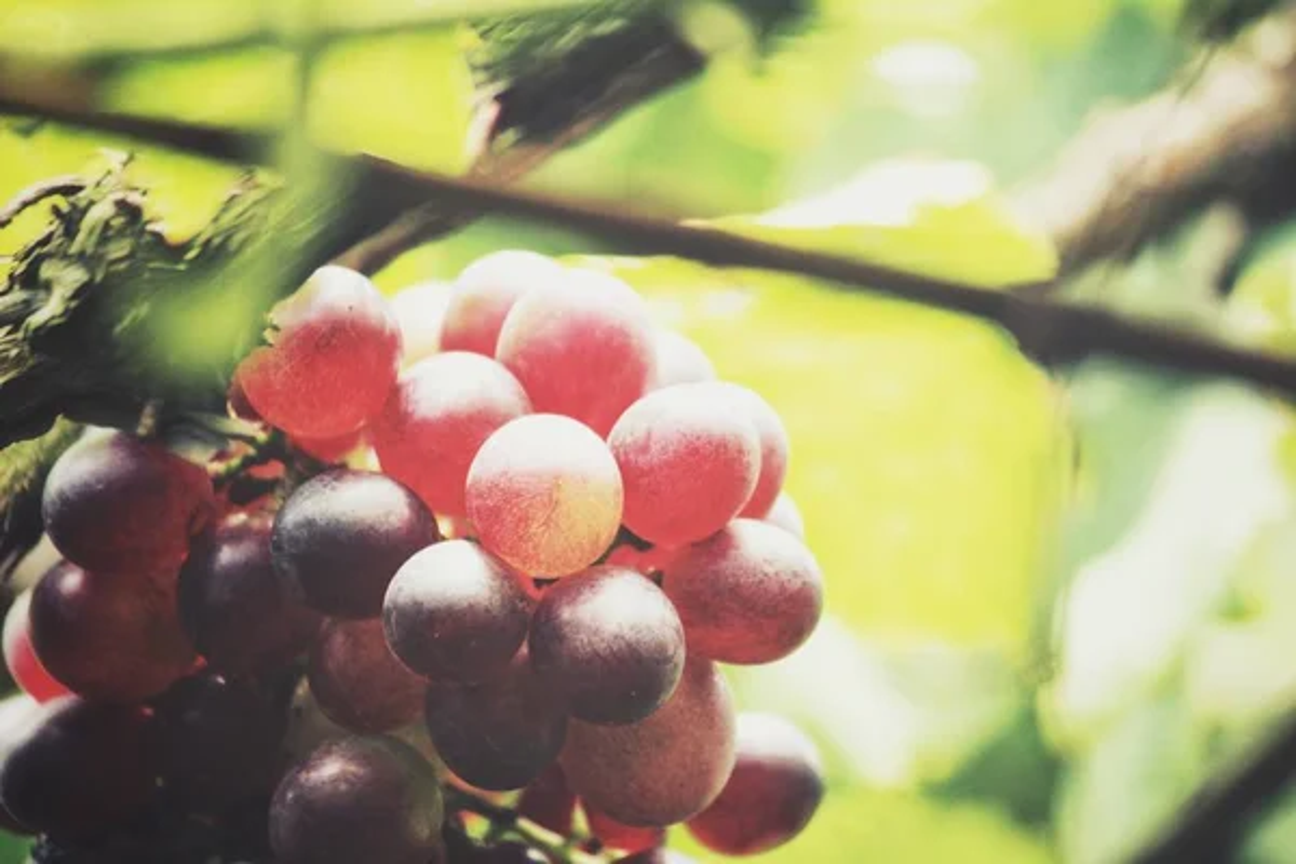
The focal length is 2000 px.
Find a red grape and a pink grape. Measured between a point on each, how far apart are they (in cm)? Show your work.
Red grape: at (657, 754), depth: about 25.7 cm
Pink grape: at (325, 357), depth: about 24.7 cm
Gap in the image plane: about 6.6 cm
Depth gap = 25.7 - 24.7 = 1.0 cm
Total distance = sqrt(gap in the image plane^2 + depth gap^2) = sqrt(6.6^2 + 1.0^2) = 6.7 cm
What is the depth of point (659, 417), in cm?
25.6
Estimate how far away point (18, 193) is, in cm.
24.0
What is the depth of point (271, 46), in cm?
22.4
